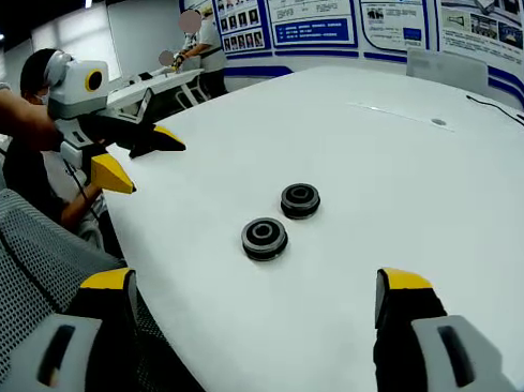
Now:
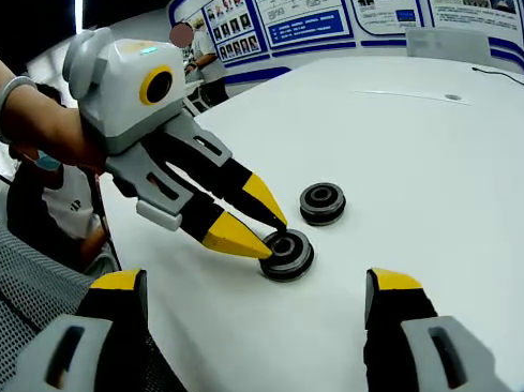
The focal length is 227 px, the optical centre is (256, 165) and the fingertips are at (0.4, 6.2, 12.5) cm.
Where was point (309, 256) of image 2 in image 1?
[283, 241]
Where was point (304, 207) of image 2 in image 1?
[284, 201]
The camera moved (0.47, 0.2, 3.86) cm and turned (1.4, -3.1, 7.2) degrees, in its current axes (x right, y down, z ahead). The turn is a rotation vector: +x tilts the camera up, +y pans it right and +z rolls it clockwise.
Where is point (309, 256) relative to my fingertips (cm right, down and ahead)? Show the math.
In image 1: (283, 241)
Lens distortion: too large to triangulate
Depth ≈ 15.6 cm
Right of the camera ≈ 4.0 cm
Down from the camera ≈ 6.7 cm
Offset = (right, down, depth) - fingertips = (4.0, 6.7, 15.6) - (0.4, 6.2, 12.5) = (3.6, 0.5, 3.1) cm
Between the fingers? no
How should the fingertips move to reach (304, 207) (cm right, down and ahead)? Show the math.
In image 1: (284, 201)
Lens distortion: small
Corrected for the turn = (284, 201) rotated by (-1.4, 3.1, -7.2) degrees = (301, 202)
Parallax in y = 202 - 207 = -5 px, too small to triangulate
Depth ≈ 19.8 cm
Right of the camera ≈ 4.4 cm
Down from the camera ≈ 3.7 cm
Offset = (right, down, depth) - fingertips = (4.4, 3.7, 19.8) - (0.4, 6.2, 12.5) = (4.0, -2.5, 7.3) cm
Between the fingers? no
